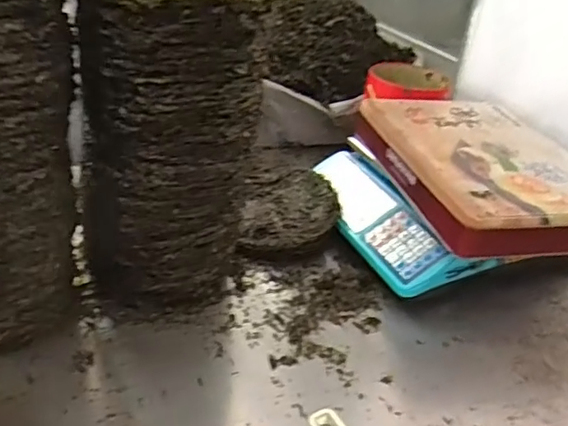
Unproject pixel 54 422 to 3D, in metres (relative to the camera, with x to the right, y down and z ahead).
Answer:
(-0.226, 0.206, 0.561)

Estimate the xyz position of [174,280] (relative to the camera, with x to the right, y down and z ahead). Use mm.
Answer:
(-134, 82, 701)

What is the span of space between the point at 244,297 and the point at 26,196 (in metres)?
0.322

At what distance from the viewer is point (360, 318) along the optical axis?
29.71 inches

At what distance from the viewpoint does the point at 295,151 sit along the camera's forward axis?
124.1 centimetres

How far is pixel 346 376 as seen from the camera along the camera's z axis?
66.2cm

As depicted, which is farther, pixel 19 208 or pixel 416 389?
pixel 416 389

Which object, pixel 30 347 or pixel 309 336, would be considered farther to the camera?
pixel 309 336

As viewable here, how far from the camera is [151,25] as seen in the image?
0.518 m

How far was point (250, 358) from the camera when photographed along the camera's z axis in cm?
66.8

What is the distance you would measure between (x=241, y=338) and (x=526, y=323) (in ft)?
1.324

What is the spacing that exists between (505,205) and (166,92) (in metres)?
0.448

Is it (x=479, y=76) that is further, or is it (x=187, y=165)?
(x=479, y=76)

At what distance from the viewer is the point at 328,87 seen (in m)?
1.231

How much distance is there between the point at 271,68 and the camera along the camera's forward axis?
122.5 centimetres

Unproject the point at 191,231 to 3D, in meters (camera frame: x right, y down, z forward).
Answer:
(-0.109, 0.022, 0.669)

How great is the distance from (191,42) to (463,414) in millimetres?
493

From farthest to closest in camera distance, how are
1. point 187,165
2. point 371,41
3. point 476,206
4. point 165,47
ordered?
point 371,41 > point 476,206 > point 187,165 > point 165,47

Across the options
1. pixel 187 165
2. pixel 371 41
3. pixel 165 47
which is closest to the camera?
pixel 165 47

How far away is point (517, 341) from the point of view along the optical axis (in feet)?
2.491

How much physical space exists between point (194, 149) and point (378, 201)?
1.347 ft

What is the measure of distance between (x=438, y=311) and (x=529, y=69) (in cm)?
68.2

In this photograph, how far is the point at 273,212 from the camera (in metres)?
0.905
